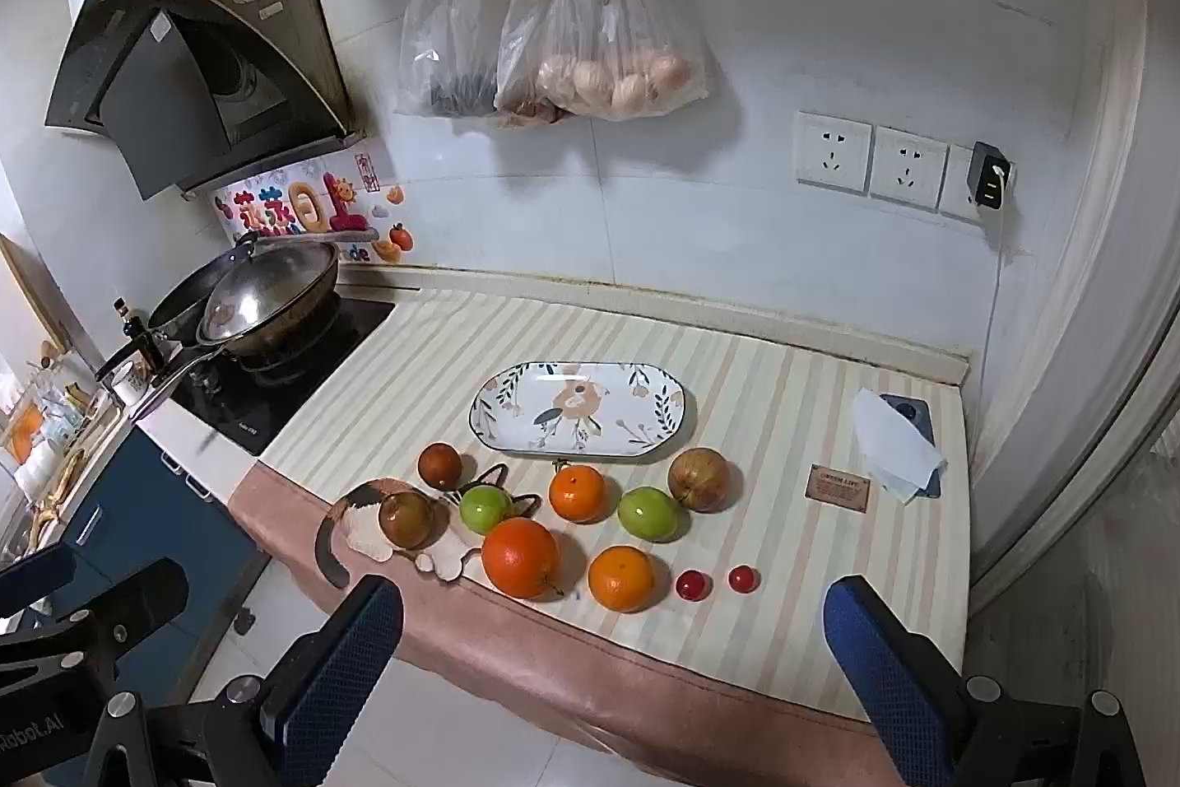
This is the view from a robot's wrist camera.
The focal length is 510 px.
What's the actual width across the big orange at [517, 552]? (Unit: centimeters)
about 8 cm
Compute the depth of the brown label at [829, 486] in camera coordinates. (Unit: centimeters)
about 54 cm
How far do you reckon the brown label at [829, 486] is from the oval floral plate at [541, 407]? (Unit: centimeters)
about 37 cm
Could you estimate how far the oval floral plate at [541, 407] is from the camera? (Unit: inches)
about 26 in
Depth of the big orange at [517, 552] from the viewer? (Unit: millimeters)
about 460 mm
